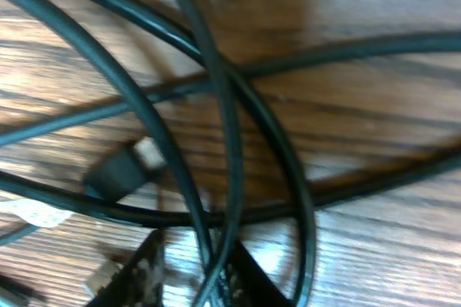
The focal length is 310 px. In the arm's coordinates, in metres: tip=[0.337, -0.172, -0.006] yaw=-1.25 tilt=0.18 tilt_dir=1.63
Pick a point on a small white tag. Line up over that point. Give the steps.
Small white tag: pixel (37, 212)
Going straight down, the gripper lands at: (193, 242)
Error right in the image ≈ -0.046 m
Error up in the image ≈ 0.011 m
Image right, in the arm's axes = (cos(yaw), sin(yaw)) = (cos(-1.25), sin(-1.25)) = (0.315, -0.949)
Image up, in the arm's axes = (-sin(yaw), cos(yaw)) = (0.949, 0.315)
Move = error right · image right + error up · image up = -0.046 · (0.315, -0.949) + 0.011 · (0.949, 0.315) = (-0.004, 0.047) m
New position = tip + move = (0.337, -0.172) + (-0.004, 0.047) = (0.333, -0.125) m
Distance to move = √((-0.004)² + 0.047²) = 0.047 m
Lined up before moving (within 0.02 m)? 0.047 ≥ 0.02, so no
